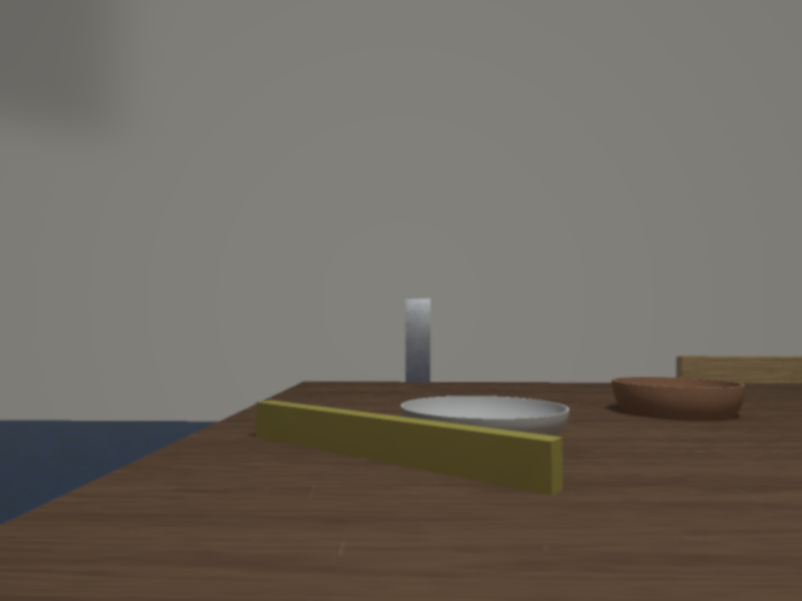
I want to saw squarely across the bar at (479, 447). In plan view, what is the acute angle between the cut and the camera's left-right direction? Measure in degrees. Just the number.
51
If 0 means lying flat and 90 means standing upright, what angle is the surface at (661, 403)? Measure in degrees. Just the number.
73
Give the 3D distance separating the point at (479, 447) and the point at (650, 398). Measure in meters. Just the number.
0.253
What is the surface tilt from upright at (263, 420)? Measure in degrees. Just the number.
0
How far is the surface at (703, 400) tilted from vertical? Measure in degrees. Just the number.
11
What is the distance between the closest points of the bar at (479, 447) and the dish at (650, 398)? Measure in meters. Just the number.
0.240
